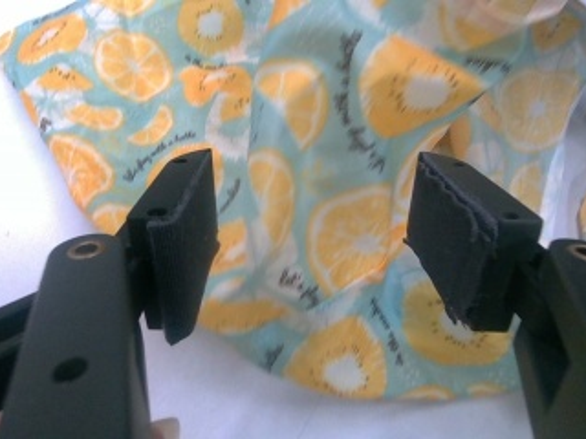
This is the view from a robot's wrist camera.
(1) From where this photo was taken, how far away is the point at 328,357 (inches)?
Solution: 7.0 inches
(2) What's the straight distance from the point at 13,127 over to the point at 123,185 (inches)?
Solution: 3.7 inches
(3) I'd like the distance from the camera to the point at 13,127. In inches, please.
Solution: 9.3 inches
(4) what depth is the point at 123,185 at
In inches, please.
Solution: 8.1 inches
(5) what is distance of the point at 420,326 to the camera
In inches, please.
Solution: 7.2 inches
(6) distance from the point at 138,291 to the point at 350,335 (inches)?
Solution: 4.7 inches
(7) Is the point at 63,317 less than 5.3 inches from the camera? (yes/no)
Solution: yes
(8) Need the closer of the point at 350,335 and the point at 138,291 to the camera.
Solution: the point at 138,291
